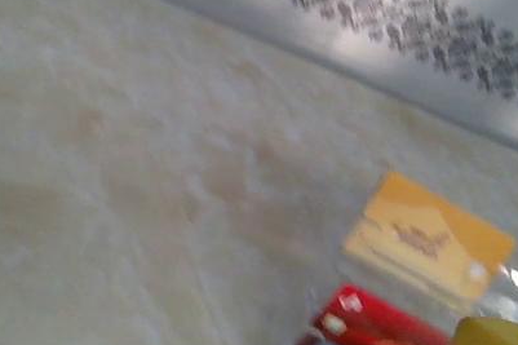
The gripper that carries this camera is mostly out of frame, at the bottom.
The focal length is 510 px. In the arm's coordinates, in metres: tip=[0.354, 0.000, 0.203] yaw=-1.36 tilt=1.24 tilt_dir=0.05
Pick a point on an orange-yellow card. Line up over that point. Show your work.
Orange-yellow card: pixel (428, 234)
Going straight down, the gripper lands: below the image
Offset right in the image ≈ 0.180 m
Offset up in the image ≈ 0.124 m
Image right, in the arm's axes = (cos(yaw), sin(yaw)) = (cos(-1.36), sin(-1.36)) = (0.209, -0.978)
Image up, in the arm's axes = (-sin(yaw), cos(yaw)) = (0.978, 0.209)
Move = offset right × image right + offset up × image up = 0.180 × (0.209, -0.978) + 0.124 × (0.978, 0.209) = (0.159, -0.150) m
Goal = tip + move = (0.354, 0.000) + (0.159, -0.150) = (0.513, -0.150) m
Distance to move = √(0.159² + (-0.150)²) = 0.219 m
Lined up before moving (within 0.02 m)? 0.219 ≥ 0.02, so no
